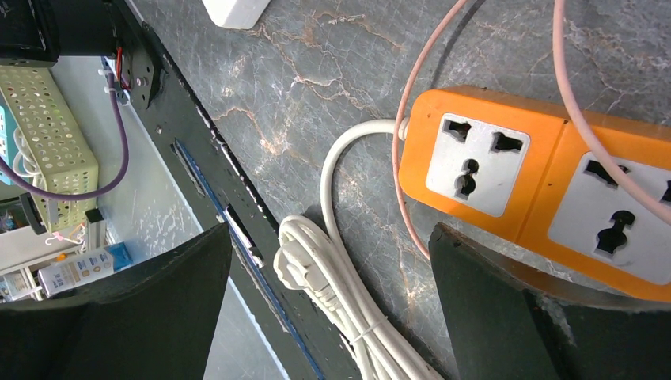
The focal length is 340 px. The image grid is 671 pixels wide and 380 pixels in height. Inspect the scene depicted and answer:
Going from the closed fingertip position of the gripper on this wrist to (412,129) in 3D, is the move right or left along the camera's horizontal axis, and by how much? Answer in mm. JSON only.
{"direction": "right", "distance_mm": 35}

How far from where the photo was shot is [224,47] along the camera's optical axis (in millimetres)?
272

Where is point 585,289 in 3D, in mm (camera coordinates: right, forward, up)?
(59, 79, -23)

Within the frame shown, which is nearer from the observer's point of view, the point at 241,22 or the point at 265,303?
the point at 241,22

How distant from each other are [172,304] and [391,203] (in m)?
0.14

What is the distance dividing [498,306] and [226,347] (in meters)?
0.42

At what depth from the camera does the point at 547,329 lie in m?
0.07

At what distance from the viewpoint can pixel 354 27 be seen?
0.19 meters

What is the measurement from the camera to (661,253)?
10.1 cm

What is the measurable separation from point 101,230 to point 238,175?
0.58 meters

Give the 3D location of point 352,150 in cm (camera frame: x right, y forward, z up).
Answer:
(1.2, 21.2, 2.5)

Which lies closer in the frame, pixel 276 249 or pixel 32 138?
pixel 276 249

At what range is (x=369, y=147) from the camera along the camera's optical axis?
203mm

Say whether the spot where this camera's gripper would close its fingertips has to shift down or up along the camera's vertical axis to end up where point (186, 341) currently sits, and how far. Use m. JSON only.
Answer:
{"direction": "down", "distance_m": 0.028}

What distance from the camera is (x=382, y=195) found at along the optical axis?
0.21 meters

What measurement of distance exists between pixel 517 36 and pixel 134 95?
0.41 meters

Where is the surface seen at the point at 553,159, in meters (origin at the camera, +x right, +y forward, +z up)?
(0.074, 0.114, 0.011)

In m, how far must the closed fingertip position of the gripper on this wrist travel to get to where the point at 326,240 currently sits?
0.09

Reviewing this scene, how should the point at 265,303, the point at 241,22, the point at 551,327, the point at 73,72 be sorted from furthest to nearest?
the point at 73,72
the point at 265,303
the point at 241,22
the point at 551,327

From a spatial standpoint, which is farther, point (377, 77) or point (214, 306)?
point (377, 77)

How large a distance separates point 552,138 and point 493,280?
56 mm

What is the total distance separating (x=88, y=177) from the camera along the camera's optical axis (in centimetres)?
62.1

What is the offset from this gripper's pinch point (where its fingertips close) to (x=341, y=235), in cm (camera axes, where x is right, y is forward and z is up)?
(0.7, 9.0, -1.4)

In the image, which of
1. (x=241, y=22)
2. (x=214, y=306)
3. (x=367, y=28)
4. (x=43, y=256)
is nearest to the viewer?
(x=214, y=306)

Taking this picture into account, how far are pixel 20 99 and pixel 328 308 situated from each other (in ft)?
2.37

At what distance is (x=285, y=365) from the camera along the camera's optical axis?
0.34 metres

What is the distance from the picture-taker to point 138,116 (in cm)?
42.7
